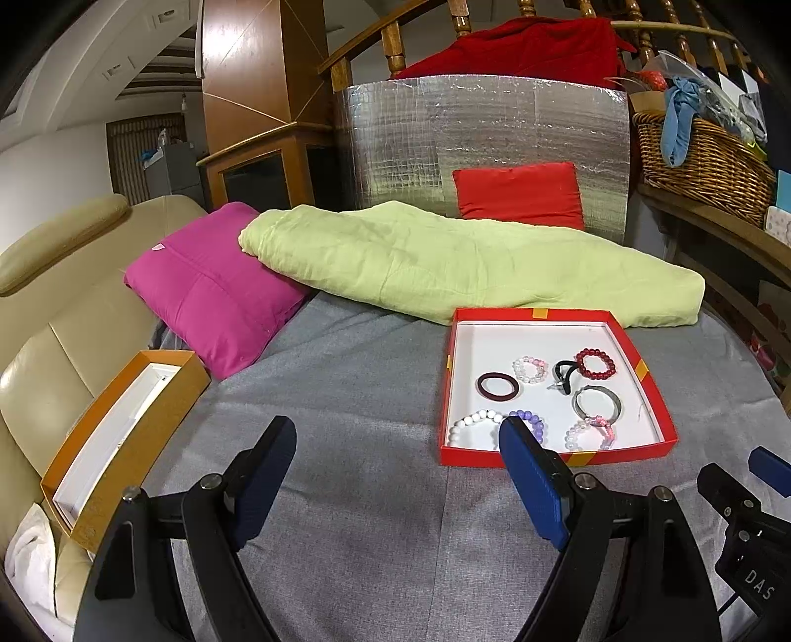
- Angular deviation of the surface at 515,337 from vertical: 89 degrees
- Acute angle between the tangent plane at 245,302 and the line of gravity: 41 degrees
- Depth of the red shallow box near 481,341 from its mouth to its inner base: 0.9 inches
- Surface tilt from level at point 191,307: 42 degrees
